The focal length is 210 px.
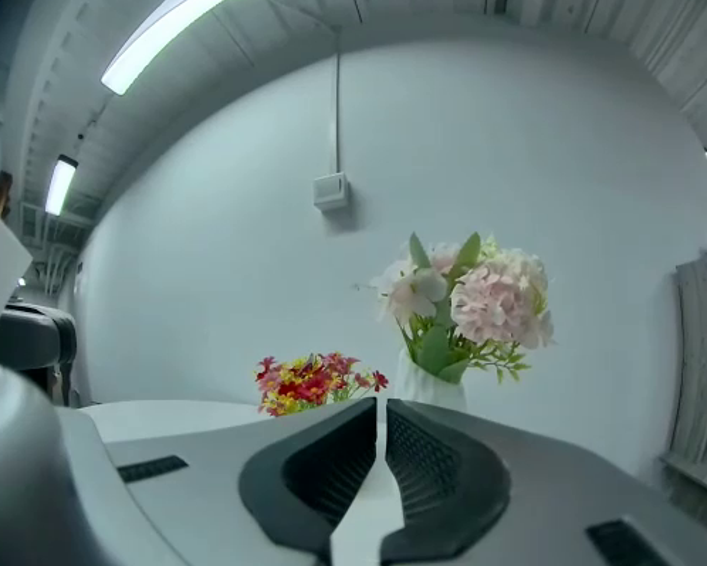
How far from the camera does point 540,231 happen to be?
0.41 meters

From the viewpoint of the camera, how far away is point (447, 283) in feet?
0.37

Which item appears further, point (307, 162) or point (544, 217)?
point (307, 162)

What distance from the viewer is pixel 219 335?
2.207 feet

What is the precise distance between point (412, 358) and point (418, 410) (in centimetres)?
7.0

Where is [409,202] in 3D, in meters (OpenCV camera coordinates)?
(0.141, -0.214, 0.531)

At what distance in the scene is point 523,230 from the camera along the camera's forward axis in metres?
0.43

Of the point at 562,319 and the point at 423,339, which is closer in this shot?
the point at 423,339

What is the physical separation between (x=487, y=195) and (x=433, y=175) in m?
0.15

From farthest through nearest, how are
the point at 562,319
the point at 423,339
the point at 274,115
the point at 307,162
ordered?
the point at 274,115
the point at 307,162
the point at 562,319
the point at 423,339

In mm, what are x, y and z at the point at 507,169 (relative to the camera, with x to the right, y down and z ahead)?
(409, -324, 463)

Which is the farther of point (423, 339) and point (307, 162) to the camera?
point (307, 162)

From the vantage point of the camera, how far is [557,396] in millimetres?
329

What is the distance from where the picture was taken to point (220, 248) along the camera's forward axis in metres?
0.73

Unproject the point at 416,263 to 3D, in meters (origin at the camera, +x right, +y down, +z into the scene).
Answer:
(0.036, -0.012, 0.120)

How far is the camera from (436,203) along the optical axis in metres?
0.51

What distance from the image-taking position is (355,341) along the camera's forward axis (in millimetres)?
516

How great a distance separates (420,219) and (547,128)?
0.56m

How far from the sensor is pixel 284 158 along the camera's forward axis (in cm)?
70.2

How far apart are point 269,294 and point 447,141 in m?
0.69

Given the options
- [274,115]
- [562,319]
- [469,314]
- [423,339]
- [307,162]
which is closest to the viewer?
[469,314]

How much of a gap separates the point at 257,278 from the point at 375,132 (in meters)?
0.58

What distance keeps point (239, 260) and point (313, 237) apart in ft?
0.92
